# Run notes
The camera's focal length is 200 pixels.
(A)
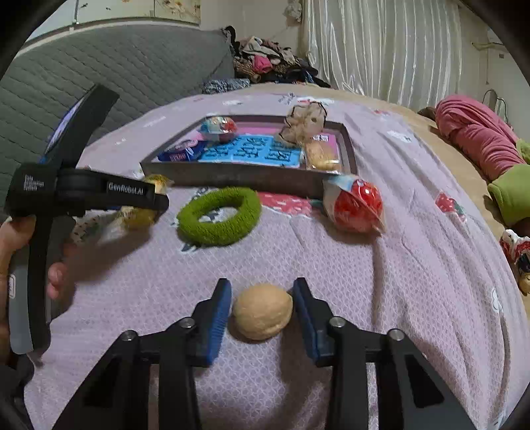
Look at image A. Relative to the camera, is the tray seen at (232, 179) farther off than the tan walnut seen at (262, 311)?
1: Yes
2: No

1

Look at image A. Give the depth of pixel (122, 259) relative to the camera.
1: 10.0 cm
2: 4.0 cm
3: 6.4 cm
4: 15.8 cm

4

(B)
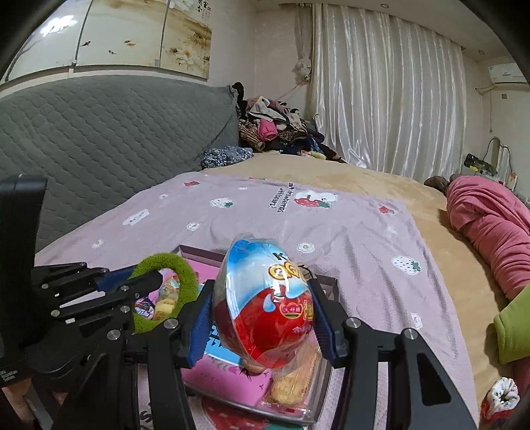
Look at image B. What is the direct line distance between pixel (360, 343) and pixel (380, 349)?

1.1 cm.

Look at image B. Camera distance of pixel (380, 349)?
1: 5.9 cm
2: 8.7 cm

1

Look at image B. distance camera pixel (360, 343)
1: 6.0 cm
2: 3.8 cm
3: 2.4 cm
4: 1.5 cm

1

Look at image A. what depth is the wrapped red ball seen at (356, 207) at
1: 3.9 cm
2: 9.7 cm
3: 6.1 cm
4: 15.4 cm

4

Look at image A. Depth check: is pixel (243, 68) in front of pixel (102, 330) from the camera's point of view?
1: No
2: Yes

1

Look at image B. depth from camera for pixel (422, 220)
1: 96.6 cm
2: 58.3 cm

2

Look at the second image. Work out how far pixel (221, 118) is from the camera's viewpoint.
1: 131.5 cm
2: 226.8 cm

1

